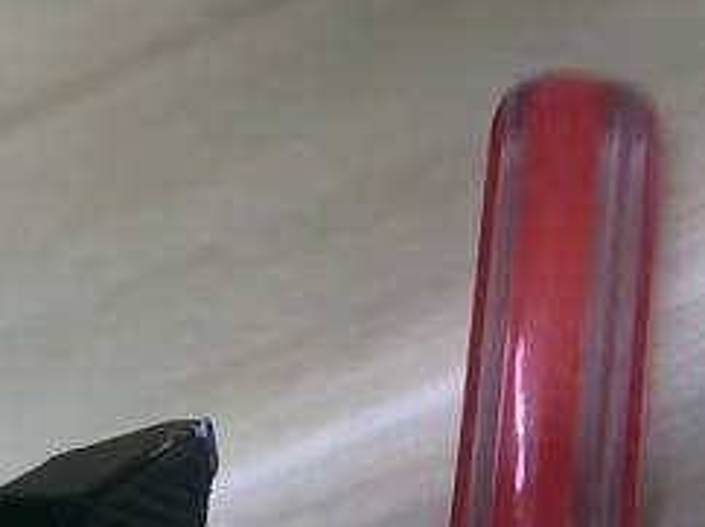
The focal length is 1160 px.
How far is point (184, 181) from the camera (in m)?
0.179
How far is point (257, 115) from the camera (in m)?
0.178
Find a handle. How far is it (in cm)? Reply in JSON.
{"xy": [560, 377], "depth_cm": 14.5}
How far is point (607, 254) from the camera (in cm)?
14.8
